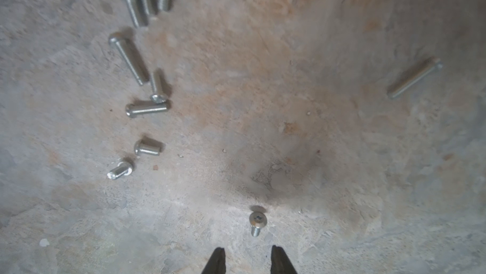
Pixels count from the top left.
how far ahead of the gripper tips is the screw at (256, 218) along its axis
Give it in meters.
0.029 m
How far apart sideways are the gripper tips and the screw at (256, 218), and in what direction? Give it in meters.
right by 0.005 m
